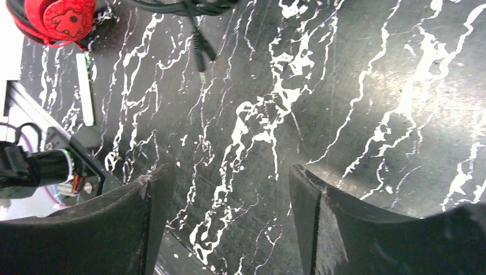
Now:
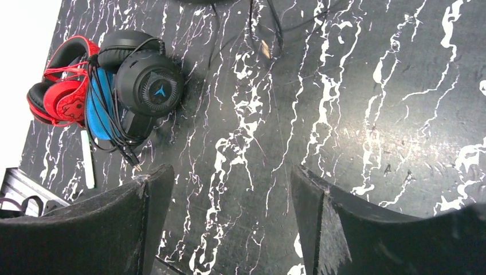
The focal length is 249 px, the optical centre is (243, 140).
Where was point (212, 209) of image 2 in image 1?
[223, 188]
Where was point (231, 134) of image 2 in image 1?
[260, 99]
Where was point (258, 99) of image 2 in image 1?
[308, 56]
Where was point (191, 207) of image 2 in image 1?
[198, 177]
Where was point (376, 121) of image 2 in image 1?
out of view
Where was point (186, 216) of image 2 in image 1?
[191, 186]
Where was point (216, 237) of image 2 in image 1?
[223, 219]
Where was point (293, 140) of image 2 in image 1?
[347, 129]
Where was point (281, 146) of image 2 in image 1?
[328, 133]
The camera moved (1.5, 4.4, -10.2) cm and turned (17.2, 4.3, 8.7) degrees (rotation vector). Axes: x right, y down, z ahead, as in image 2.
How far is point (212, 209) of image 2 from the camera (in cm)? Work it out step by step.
Match in image 1: (223, 188)
Lens distortion: small
Without the rotation = (223, 188) rotated by (-17.2, -4.3, -8.7) degrees = (215, 278)
Parallax in y = 278 - 209 = 69 px
Pixels from centre = 278 - 140 = 138 px
Depth = (focal length * move down - pixels from centre * move ahead) / parallax = (249 * 4.4 - 138 * (-10.2)) / 69 = (1095.6 - (-1407.6)) / 69 = 2503.2 / 69 = 36.3 cm
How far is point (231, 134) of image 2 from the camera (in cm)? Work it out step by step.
Match in image 1: (260, 99)
Lens distortion: small
Without the rotation = (260, 99) rotated by (-17.2, -4.3, -8.7) degrees = (241, 173)
Parallax in y = 173 - 134 = 39 px
Pixels from centre = 173 - 140 = 33 px
Depth = (focal length * move down - pixels from centre * move ahead) / parallax = (249 * 4.4 - 33 * (-10.2)) / 39 = (1095.6 - (-336.6)) / 39 = 1432.2 / 39 = 36.7 cm
